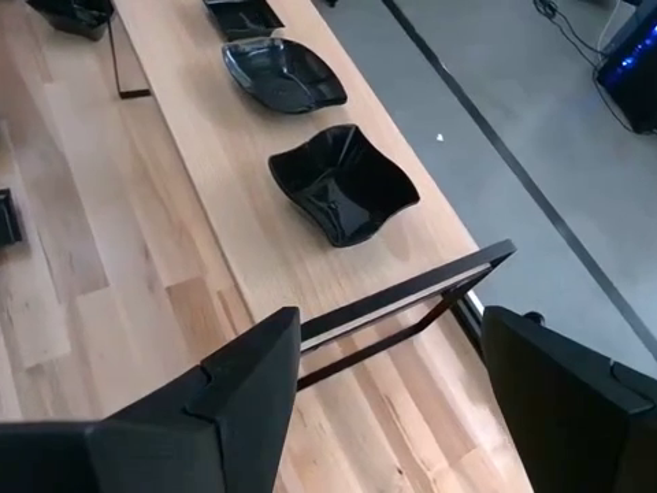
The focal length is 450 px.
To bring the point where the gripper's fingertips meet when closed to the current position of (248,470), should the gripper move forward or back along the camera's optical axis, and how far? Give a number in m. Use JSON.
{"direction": "back", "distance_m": 0.038}

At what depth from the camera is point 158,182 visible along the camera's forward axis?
503mm

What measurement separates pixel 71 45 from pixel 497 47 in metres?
2.40

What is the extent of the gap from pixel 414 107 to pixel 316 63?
1.72m

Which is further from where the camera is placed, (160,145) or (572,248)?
(572,248)

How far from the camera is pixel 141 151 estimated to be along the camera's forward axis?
51.8cm

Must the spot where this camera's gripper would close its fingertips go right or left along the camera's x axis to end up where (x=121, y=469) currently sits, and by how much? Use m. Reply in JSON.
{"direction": "left", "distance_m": 0.035}

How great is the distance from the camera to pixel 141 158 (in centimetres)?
51.4

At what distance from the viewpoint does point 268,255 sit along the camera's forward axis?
1.050 feet

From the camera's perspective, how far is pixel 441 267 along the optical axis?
0.32 meters

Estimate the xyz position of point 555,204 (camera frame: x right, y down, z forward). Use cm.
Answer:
(100.3, -18.5, 189.7)

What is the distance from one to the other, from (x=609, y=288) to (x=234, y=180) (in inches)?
72.93

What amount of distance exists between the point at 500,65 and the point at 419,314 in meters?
2.29

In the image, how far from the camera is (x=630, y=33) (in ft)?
7.66

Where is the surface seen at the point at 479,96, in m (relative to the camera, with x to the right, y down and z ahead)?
(0.754, -0.746, 2.158)

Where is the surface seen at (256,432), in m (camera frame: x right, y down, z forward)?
(-0.012, 0.030, 0.073)

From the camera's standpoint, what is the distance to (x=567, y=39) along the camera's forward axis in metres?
2.67

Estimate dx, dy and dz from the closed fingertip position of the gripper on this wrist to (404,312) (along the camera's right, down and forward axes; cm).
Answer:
(6.7, 5.4, 37.5)

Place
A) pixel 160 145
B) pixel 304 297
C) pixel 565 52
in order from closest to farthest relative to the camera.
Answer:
pixel 304 297 < pixel 160 145 < pixel 565 52

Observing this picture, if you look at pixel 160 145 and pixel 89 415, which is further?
pixel 160 145

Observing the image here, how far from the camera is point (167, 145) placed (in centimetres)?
53.1

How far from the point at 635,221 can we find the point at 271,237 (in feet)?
7.26

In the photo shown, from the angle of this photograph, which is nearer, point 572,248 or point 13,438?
point 13,438

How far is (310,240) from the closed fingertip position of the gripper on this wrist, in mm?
228

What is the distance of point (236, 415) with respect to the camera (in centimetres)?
6.4

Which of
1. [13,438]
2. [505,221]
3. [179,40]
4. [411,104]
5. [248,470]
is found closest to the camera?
[13,438]

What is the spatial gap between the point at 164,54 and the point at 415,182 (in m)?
0.25
